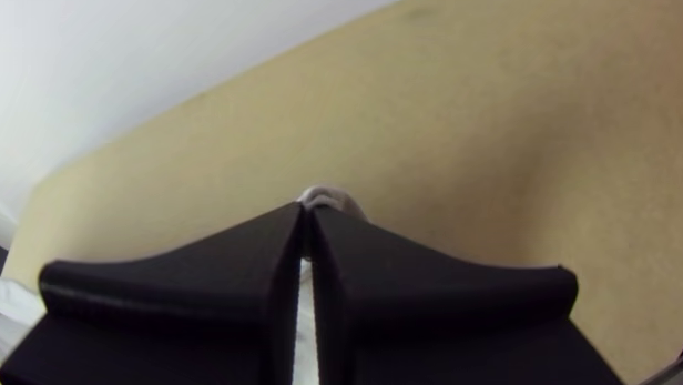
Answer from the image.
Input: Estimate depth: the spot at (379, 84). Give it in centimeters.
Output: 32.2 centimeters
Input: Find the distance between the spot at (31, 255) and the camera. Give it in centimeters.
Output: 52.0 centimeters
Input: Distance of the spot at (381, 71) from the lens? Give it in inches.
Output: 13.0 inches
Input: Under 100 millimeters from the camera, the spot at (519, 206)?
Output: no
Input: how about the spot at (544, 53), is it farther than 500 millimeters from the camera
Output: no
